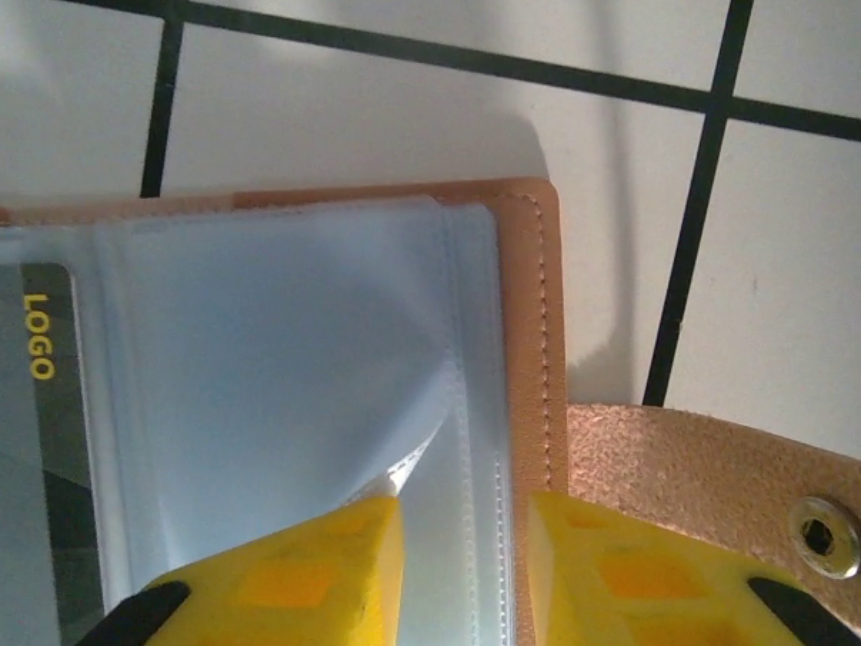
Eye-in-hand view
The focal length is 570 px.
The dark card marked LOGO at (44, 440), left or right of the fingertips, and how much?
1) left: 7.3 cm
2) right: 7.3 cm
1
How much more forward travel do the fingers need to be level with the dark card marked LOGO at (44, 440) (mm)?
10 mm
